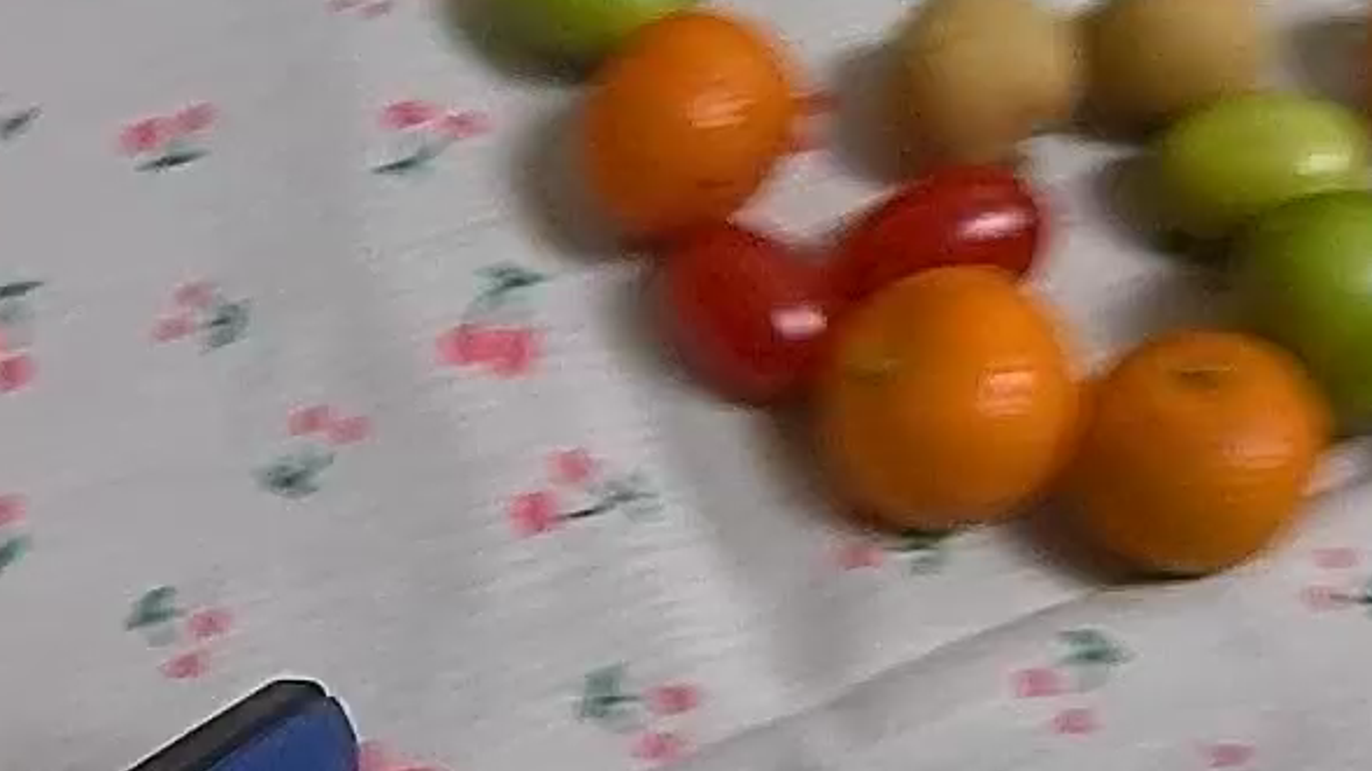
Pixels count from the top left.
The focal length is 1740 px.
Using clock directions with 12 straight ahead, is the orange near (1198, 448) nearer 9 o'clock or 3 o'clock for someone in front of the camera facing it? 9 o'clock
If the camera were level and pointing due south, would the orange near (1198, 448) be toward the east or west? West
